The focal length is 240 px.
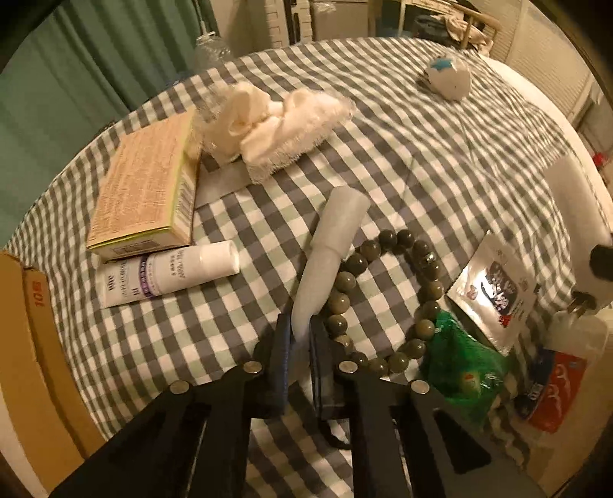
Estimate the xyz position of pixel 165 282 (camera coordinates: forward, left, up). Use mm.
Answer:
(117, 75, -12)

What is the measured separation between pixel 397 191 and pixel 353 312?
0.08 m

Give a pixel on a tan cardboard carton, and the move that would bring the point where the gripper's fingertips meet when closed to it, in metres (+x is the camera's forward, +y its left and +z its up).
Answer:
[149, 188], offset (-0.018, 0.086, 0.077)

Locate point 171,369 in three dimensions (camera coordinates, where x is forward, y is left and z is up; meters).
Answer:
(0.112, 0.073, -0.063)

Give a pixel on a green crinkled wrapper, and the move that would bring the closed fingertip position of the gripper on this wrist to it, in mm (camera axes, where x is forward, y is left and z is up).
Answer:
(455,363), offset (-40, -79, -17)

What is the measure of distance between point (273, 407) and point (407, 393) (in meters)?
0.04

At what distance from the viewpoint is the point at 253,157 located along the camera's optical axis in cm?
12.3

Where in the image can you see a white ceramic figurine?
[448, 78]

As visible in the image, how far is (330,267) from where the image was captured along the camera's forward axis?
4.51 inches

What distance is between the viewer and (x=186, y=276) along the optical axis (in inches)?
4.61

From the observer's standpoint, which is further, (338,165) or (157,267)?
(338,165)

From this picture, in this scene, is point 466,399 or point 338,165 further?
point 338,165

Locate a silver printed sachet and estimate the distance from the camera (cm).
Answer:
[494,290], 10.9 cm

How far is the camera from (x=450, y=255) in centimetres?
12.0

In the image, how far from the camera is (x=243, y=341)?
116 millimetres

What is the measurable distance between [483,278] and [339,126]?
5.63 inches

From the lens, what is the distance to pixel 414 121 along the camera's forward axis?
0.15 m

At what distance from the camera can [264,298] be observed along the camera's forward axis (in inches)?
4.80

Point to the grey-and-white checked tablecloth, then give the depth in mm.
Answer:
(440,161), 139 mm

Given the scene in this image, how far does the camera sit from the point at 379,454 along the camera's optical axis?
1.58 inches

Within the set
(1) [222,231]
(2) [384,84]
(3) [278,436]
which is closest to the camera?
(3) [278,436]

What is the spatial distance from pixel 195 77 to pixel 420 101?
222 millimetres

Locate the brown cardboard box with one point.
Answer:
[30, 326]
